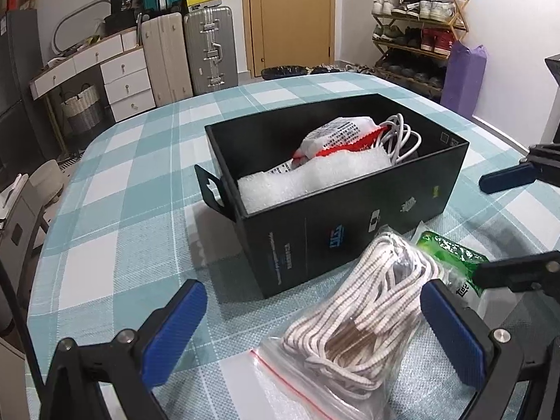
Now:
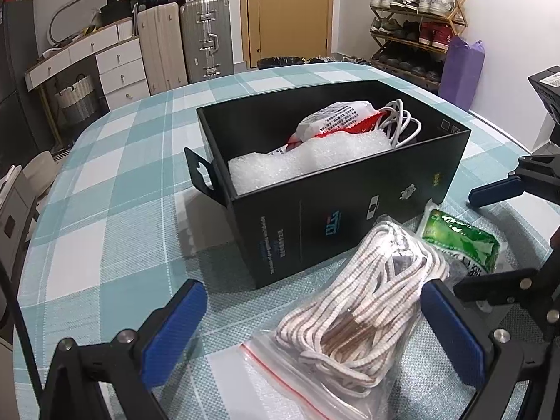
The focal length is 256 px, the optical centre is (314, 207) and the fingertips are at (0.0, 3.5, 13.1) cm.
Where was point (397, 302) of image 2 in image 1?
[397, 310]
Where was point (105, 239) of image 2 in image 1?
[117, 251]
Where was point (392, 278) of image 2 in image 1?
[392, 287]
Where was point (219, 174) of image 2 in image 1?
[229, 191]
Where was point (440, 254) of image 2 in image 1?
[439, 264]
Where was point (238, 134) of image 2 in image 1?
[245, 151]
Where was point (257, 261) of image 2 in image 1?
[265, 272]
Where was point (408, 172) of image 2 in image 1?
[408, 186]
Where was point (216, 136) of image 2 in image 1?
[225, 155]
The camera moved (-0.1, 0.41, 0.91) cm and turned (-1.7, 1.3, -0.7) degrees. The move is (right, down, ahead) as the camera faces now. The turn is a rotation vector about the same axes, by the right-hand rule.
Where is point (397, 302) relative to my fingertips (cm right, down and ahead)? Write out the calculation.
Same point in image 1: (397, 310)
Lens distortion: too large to triangulate
Depth ≈ 11.5 cm
Right of the camera ≈ 4.1 cm
Down from the camera ≈ 4.7 cm
From the fingertips = (right, down, depth) - fingertips = (4.1, 4.7, 11.5) - (0.0, 3.5, 13.1) = (4.1, 1.2, -1.6) cm
Between the fingers? maybe
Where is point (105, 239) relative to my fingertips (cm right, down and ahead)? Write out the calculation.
Same point in image 1: (117, 251)
Lens distortion: too large to triangulate
Depth ≈ 16.5 cm
Right of the camera ≈ -17.9 cm
Down from the camera ≈ 2.8 cm
From the fingertips = (right, down, depth) - fingertips = (-17.9, 2.8, 16.5) - (0.0, 3.5, 13.1) = (-17.9, -0.7, 3.4) cm
Between the fingers? no
